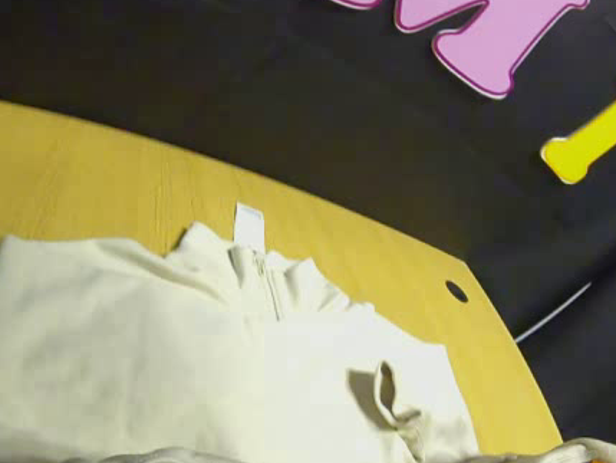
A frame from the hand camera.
Which one is farther, camera-wise: the point at (180,38) or the cream sweatshirt at (150,373)? Answer in JSON.
Answer: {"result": "point at (180,38)"}
distance camera the point at (81,121)
Measure in centimetres. Answer in JSON.
Answer: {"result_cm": 59.0}
Find the distance between the point at (19,9) and the camera. Measure in centimetres. Answer in JSON.
Answer: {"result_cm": 42.7}
